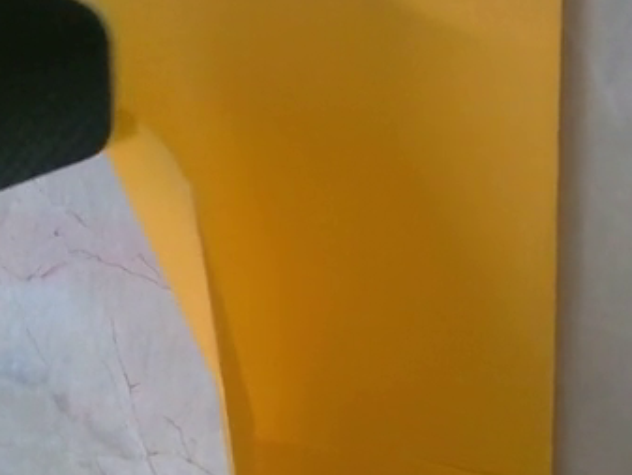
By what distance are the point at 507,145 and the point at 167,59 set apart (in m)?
0.072

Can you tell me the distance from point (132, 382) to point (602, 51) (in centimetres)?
10.5

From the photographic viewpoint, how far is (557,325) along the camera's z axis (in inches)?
3.36

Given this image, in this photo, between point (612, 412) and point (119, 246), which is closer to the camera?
point (612, 412)

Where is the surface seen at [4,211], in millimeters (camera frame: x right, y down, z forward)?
(-87, -7, 199)

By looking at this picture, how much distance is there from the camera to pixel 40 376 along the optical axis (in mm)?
178

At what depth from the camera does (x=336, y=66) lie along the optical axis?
107 mm

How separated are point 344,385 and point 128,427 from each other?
0.213 feet

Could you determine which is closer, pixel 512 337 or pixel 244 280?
pixel 512 337

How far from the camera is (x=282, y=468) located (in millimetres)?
109

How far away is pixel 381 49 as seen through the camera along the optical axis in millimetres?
101

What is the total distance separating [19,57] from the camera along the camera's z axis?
2.97 inches

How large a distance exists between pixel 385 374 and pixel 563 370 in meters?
0.023

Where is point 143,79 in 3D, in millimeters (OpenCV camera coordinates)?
(-33, -30, 142)

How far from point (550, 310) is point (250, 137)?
0.056 metres

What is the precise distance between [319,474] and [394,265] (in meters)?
0.032

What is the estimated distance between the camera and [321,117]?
0.108 meters

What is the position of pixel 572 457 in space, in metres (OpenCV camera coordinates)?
(0.028, 0.024, 0.083)

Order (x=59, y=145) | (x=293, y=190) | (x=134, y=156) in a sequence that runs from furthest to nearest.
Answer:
(x=134, y=156) → (x=293, y=190) → (x=59, y=145)

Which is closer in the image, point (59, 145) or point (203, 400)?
point (59, 145)

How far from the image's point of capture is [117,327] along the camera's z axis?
0.153m

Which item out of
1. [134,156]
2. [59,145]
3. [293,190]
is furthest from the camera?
[134,156]

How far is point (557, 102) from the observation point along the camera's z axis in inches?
3.40
